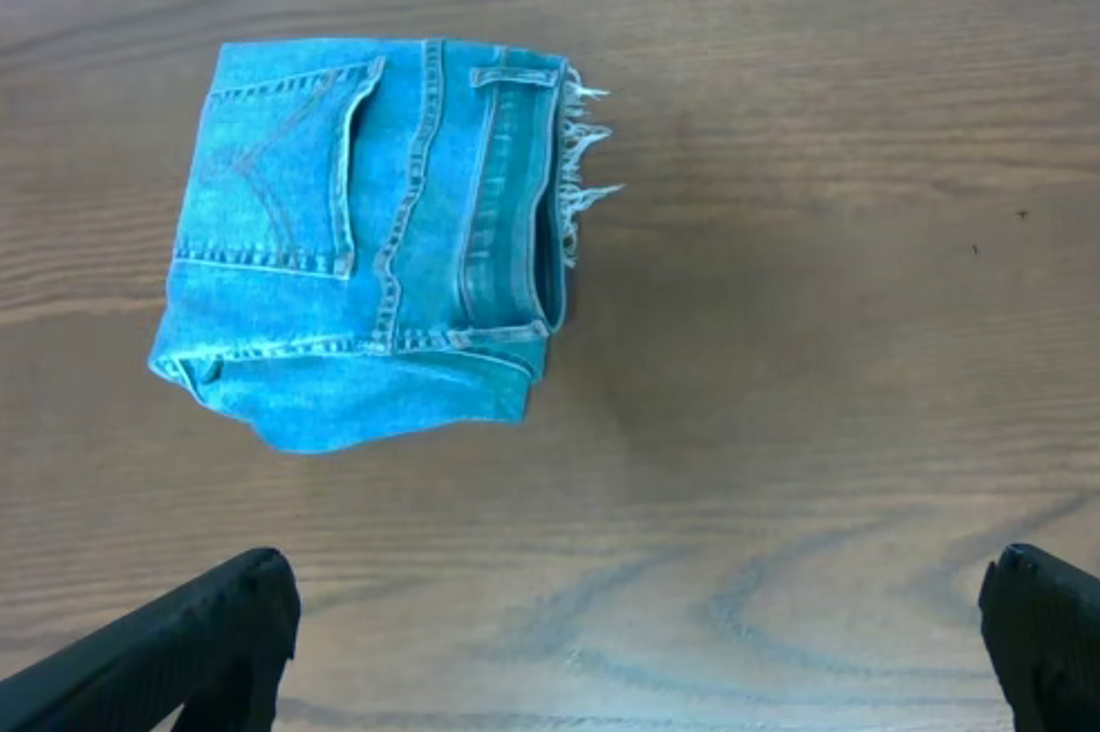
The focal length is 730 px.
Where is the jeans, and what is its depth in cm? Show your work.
Pixel: (375, 249)
Opposite edges: (346, 446), (430, 41)
Apparent size = √((430 − 346)² + (446 − 41)²) = 414 px
Physical size ≈ 23.9 cm
Distance from the camera = focal length × physical size ÷ apparent size = 730 × 23.9 ÷ 414 = 42.1 cm
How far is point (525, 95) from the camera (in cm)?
40.5
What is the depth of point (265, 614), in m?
0.089
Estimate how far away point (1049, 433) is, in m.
0.390
